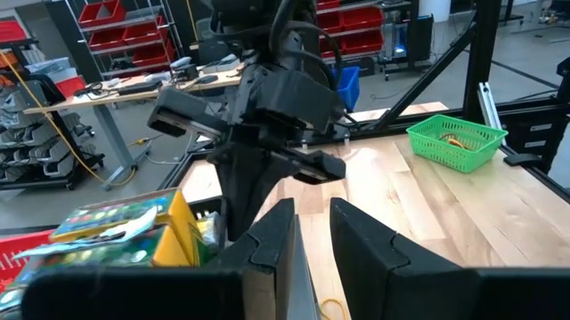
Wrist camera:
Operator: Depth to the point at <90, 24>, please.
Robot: Approximately 3.946 m.
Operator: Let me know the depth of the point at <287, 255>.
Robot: Around 0.079 m.
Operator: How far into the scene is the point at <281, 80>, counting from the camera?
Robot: 0.216 m from the camera.
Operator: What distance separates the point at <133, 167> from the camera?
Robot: 2.687 m or so.
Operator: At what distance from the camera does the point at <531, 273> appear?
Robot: Roughly 0.034 m from the viewpoint.
